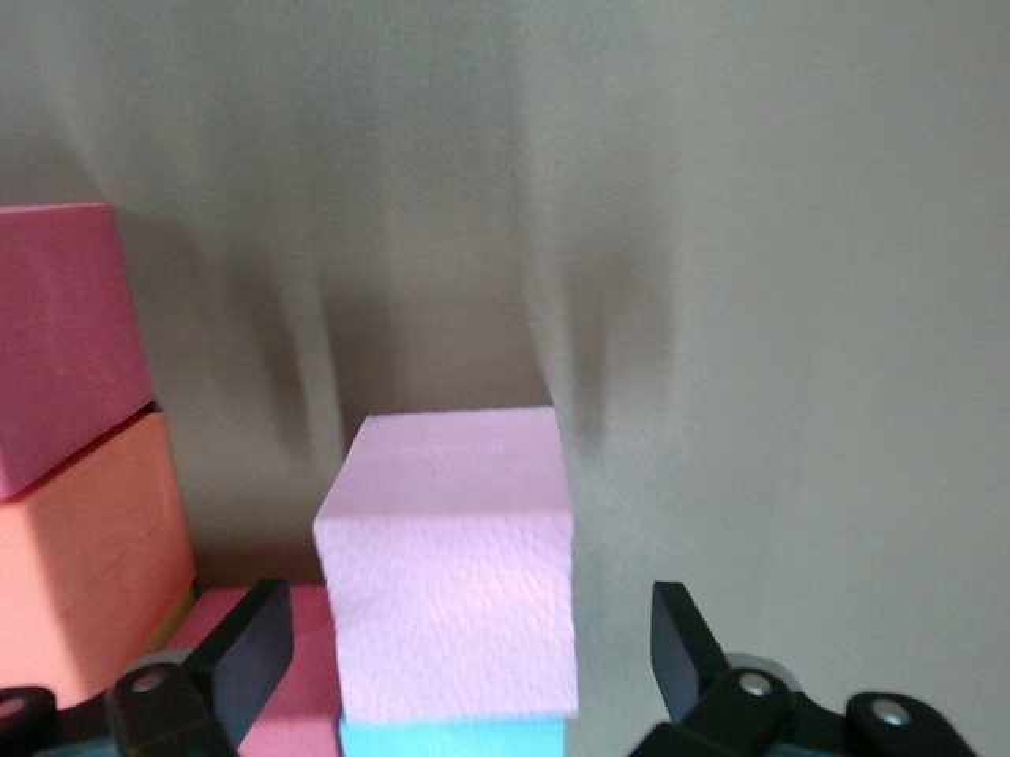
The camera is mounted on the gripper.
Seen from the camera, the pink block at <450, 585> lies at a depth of 0.14 metres.
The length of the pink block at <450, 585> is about 0.08 metres.
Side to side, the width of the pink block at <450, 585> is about 0.06 metres.
